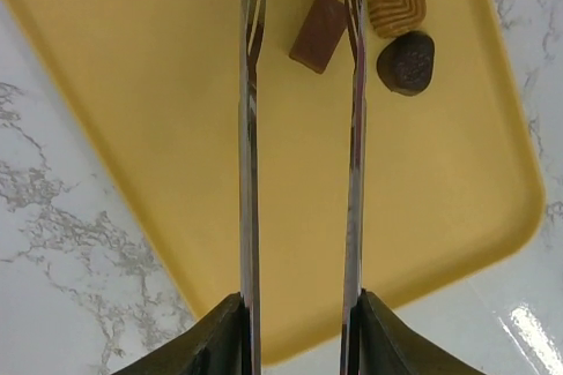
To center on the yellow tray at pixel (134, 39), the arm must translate left.
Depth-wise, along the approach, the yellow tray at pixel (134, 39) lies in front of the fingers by 146 mm.
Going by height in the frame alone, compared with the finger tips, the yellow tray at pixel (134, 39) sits higher.
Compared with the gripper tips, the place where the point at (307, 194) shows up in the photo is higher.
